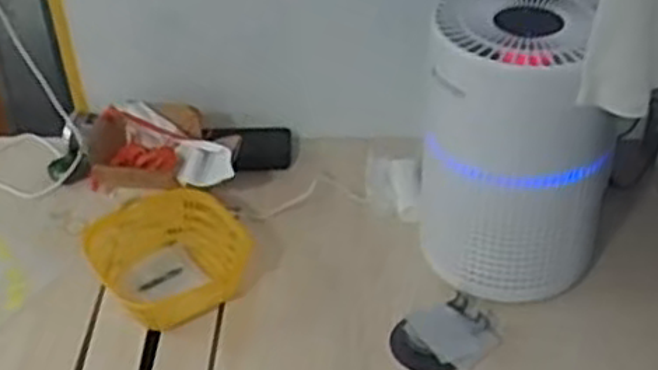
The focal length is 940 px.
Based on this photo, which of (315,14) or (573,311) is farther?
(315,14)

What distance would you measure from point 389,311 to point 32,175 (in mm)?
524

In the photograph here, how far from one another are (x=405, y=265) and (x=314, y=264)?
0.339 feet

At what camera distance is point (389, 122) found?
1.671 meters

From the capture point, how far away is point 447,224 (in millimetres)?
1114

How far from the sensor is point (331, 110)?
1638 mm

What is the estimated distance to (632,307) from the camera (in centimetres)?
107.1

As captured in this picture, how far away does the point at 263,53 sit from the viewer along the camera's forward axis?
1.464 m

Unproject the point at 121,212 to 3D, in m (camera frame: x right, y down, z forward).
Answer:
(-0.246, 0.032, 1.107)

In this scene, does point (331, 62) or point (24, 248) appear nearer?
point (24, 248)

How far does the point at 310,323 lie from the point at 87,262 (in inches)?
10.16

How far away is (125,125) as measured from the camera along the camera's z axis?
1.151m

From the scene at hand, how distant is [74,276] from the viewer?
1044 millimetres

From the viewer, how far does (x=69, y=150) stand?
1265 millimetres

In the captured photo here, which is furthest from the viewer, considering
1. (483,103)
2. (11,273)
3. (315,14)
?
(315,14)

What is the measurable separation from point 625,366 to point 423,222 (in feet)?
0.891

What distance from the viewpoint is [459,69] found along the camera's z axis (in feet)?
2.819

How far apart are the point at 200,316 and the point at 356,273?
180 mm

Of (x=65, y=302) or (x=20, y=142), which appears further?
(x=20, y=142)

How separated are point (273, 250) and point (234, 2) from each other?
0.399 metres

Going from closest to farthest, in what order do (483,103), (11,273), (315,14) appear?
(483,103) < (11,273) < (315,14)

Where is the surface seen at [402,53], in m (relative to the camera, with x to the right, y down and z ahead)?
(0.114, -0.203, 1.459)

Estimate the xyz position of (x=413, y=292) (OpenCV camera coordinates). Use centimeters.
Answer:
(9.2, 11.7, 103.2)
